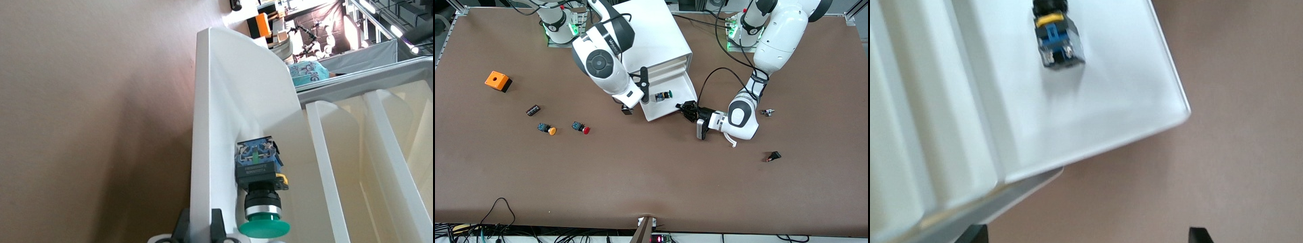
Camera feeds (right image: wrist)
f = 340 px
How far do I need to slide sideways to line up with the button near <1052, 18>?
left by 0.040 m
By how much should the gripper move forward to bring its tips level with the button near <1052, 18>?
0.139 m
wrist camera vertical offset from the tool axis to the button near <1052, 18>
up by 0.123 m
